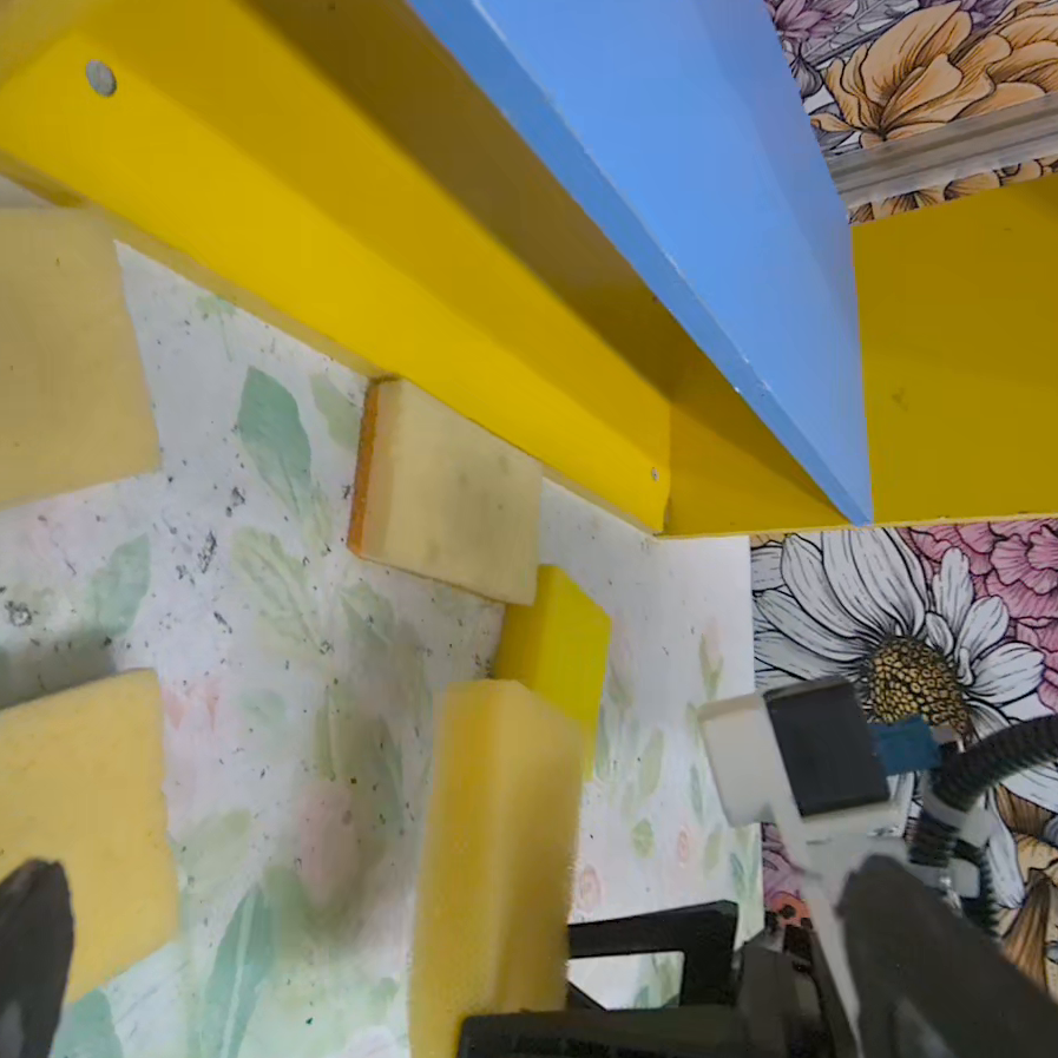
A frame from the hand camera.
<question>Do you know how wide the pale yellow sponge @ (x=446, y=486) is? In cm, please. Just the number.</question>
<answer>6.9</answer>
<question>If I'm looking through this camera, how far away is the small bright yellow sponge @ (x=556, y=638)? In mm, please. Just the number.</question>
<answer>398</answer>
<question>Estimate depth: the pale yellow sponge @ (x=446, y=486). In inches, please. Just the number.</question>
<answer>13.5</answer>
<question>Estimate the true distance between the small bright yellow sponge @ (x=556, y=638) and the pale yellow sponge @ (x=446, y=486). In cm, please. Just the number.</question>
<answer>10.6</answer>
